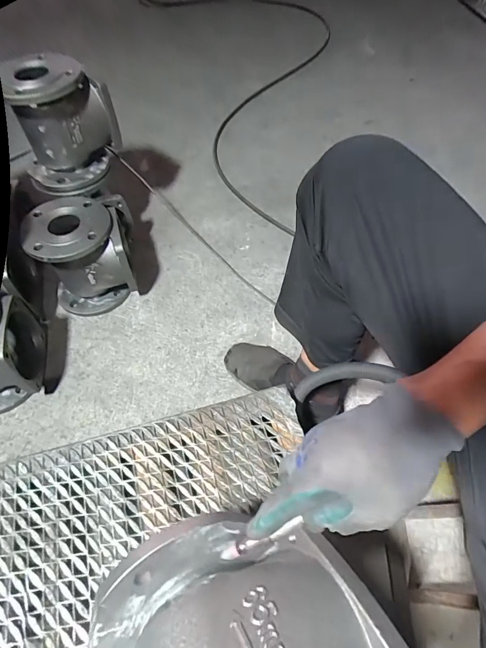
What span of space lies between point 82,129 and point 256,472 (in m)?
0.707

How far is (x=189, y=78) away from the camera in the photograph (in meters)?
1.330

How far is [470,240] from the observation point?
39.7 cm

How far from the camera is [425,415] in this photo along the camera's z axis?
0.897ft

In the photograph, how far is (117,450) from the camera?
0.511m

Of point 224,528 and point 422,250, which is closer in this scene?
point 224,528

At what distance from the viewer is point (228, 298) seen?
2.882 feet

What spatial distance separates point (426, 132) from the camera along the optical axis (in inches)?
50.42

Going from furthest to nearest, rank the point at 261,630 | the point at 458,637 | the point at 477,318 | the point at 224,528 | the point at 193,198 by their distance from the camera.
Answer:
the point at 193,198, the point at 458,637, the point at 477,318, the point at 224,528, the point at 261,630

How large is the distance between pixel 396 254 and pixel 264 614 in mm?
356

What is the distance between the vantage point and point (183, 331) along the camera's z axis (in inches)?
32.75

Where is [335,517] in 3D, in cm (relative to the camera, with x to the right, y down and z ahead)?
(7.0, 14.8, 28.6)

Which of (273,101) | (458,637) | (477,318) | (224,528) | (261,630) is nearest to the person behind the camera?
(261,630)

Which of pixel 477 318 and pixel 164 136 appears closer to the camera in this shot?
pixel 477 318

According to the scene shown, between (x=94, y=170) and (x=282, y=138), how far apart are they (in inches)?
21.82

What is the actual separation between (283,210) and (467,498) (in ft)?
2.562

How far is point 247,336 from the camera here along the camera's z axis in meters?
0.824

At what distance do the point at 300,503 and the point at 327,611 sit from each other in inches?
3.47

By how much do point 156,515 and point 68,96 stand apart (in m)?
0.719

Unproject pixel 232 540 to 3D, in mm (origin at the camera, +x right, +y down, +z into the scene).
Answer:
(-9, 197, 341)

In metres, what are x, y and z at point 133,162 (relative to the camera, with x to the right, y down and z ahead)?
(-0.309, -0.456, 1.056)

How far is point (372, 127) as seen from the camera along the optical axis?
117.9 cm

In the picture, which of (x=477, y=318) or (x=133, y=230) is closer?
(x=477, y=318)
